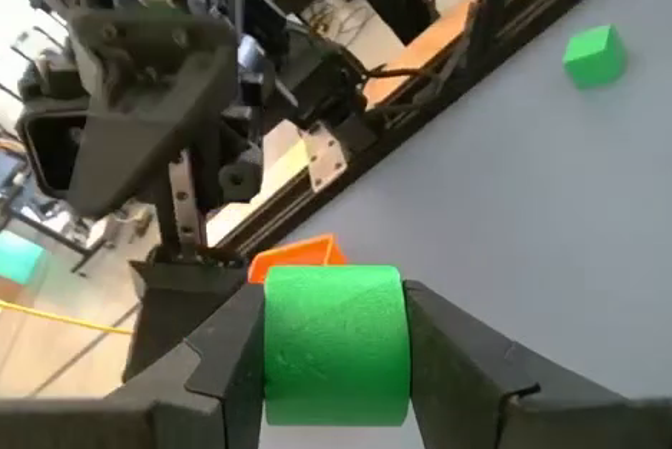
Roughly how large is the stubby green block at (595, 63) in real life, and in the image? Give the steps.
Real size ≈ 4.2 cm
Edges: (585, 32), (602, 83)
Apparent size = sqrt((602 - 585)^2 + (83 - 32)^2) = 54 px
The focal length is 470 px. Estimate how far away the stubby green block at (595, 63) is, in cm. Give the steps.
Distance from the camera = focal length * real size / apparent size = 470 * 4.2 / 54 = 36.6 cm
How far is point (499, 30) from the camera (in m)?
0.46
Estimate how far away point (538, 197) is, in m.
0.35
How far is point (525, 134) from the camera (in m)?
0.39
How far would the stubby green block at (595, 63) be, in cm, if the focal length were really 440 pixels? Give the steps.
Distance from the camera = focal length * real size / apparent size = 440 * 4.2 / 54 = 34.2 cm
